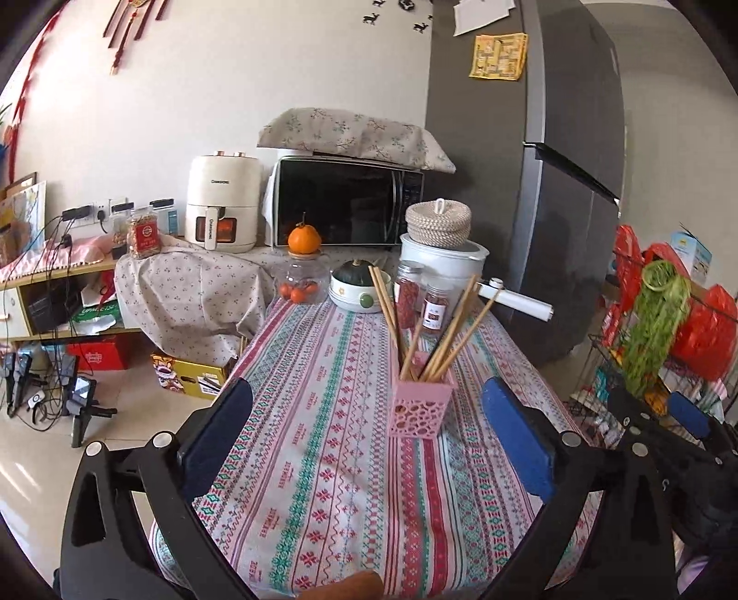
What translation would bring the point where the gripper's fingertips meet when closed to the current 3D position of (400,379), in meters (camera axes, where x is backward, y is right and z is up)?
(-0.193, 0.037, -0.056)

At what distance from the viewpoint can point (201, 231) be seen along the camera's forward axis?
69.5 centimetres

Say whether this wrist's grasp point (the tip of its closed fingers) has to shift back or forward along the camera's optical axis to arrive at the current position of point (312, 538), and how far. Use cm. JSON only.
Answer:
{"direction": "forward", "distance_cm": 7.2}

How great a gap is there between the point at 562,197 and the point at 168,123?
4.538 feet

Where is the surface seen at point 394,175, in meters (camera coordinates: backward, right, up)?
(-0.788, 0.076, 0.377)

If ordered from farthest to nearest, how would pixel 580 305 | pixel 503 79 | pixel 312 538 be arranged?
pixel 580 305 > pixel 503 79 > pixel 312 538

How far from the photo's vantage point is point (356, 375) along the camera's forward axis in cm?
48.0

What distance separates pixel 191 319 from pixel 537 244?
1.019 meters

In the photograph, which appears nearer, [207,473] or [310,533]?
[207,473]

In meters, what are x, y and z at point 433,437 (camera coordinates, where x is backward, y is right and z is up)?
(-0.351, 0.089, -0.185)

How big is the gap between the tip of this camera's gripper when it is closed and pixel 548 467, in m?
0.089

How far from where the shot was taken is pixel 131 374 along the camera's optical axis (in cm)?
74.0

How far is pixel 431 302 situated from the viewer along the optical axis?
23.44 inches

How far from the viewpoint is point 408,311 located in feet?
2.091

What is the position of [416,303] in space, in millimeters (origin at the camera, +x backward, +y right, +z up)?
(-639, 107, -3)

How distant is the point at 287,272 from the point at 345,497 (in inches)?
22.42

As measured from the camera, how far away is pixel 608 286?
1900 millimetres

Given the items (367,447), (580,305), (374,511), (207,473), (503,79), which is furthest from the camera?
(580,305)

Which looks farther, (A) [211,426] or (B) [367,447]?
(B) [367,447]

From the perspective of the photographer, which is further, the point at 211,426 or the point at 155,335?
the point at 155,335

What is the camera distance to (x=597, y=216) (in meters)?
0.830

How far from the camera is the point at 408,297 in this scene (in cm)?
62.5

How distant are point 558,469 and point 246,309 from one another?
32.64 inches

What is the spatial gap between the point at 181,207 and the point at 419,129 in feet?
2.820

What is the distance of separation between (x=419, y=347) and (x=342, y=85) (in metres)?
1.017

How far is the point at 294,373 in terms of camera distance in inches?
18.27

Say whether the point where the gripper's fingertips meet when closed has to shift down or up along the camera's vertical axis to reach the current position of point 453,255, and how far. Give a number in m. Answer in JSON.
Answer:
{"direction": "up", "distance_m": 0.141}
